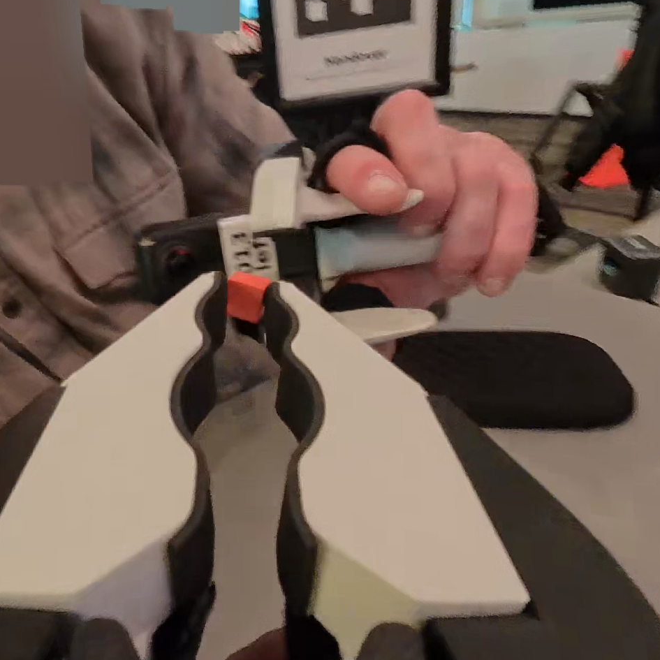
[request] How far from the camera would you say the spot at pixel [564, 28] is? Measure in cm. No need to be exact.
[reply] The spot at pixel [564, 28] sits about 486 centimeters away.
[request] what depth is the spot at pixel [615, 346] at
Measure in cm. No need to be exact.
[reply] It's about 56 centimeters away.
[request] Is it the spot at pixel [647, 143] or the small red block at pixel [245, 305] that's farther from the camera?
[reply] That's the spot at pixel [647, 143].
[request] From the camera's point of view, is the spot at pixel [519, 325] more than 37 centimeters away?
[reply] Yep
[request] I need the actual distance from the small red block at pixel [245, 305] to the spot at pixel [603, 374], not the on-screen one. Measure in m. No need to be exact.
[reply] 0.41 meters
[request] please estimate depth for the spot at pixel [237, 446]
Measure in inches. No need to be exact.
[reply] Approximately 17 inches.
